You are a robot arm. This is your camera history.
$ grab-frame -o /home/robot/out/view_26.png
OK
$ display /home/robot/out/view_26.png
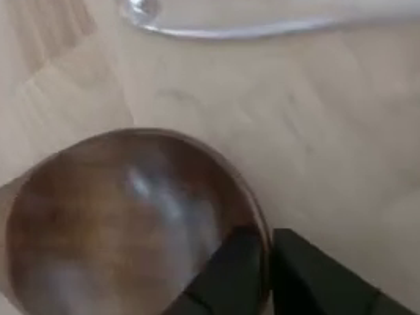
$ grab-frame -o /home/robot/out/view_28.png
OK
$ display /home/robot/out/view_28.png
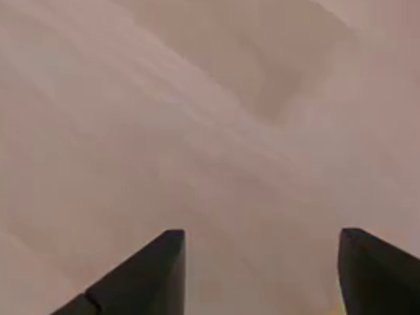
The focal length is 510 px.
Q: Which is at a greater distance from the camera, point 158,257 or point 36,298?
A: Point 36,298
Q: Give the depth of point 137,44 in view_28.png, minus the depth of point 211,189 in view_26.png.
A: 77 millimetres
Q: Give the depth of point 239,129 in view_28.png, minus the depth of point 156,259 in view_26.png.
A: 72 millimetres
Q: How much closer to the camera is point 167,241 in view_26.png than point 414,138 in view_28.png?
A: 72 millimetres
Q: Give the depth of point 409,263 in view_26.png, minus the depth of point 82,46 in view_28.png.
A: -87 millimetres
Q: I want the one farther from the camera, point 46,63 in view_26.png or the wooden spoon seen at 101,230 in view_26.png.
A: Point 46,63 in view_26.png
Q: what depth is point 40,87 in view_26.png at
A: 155 millimetres
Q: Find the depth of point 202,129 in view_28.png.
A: 196 millimetres
